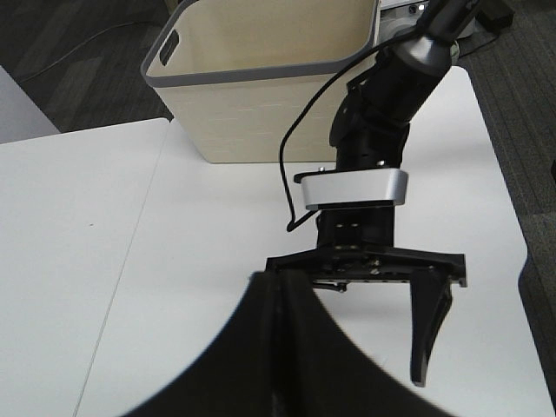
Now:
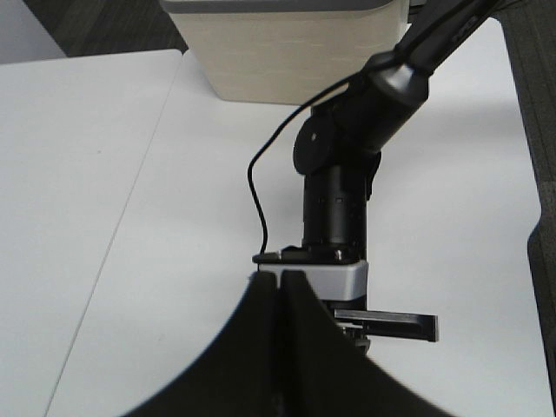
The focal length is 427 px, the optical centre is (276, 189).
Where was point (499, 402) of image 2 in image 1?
out of view
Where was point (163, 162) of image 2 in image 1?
[155, 229]
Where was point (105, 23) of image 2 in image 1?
[95, 94]
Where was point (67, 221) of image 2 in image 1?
[60, 297]
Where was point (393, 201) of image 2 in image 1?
hidden
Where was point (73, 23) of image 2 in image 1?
[64, 96]
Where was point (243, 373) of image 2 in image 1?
on the gripper
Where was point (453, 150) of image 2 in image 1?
[436, 196]
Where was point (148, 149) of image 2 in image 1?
[139, 217]
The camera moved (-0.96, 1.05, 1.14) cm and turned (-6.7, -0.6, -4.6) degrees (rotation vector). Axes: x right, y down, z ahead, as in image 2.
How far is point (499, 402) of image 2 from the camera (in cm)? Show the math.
In image 1: out of view, so can't triangulate
Depth ≈ 44.2 cm
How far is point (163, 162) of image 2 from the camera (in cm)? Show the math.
In image 1: (155, 229)
Lens distortion: small
Corrected for the turn = (155, 229) rotated by (6.7, 0.6, 4.6) degrees = (159, 169)
Parallax in y = 169 - 162 = 7 px, too small to triangulate
Depth ≈ 73.8 cm
